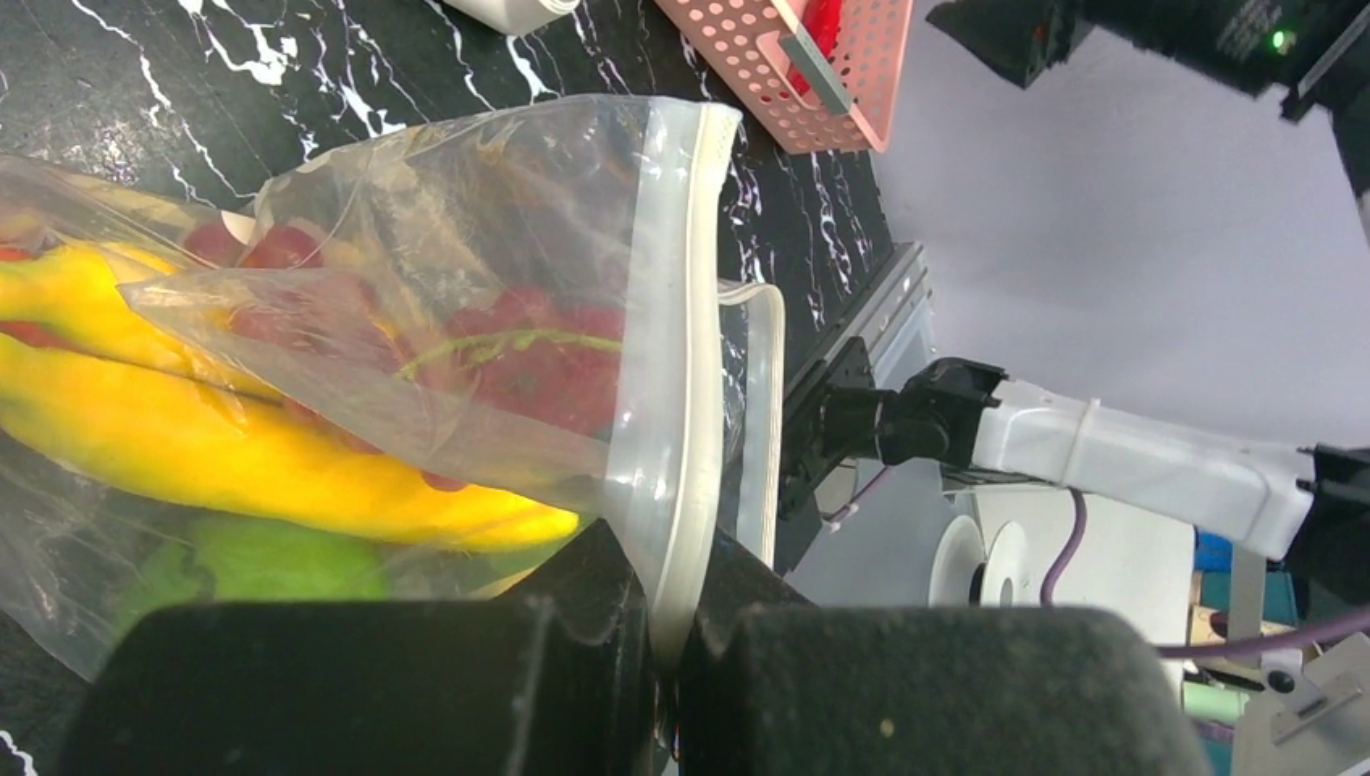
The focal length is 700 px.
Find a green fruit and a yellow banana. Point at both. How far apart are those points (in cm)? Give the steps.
Green fruit: at (244, 558), depth ≈ 21.0 cm
Yellow banana: at (117, 419), depth ≈ 19.2 cm
Offset across the image ≈ 4.9 cm
Depth offset = 21.0 − 19.2 = 1.8 cm
Total distance = √(offset across the image² + depth offset²) = √(4.9² + 1.8²) = 5.2 cm
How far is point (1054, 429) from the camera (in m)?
0.490
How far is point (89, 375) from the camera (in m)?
0.192
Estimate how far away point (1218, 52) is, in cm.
36.4
